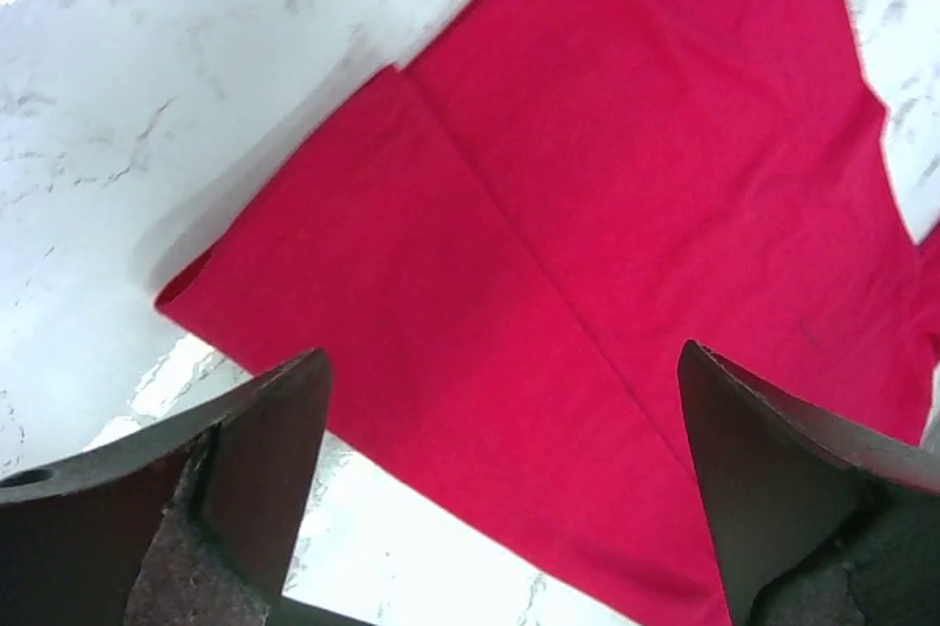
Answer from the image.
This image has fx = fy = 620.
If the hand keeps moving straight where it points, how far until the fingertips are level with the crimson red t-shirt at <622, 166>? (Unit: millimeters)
Approx. 139 mm
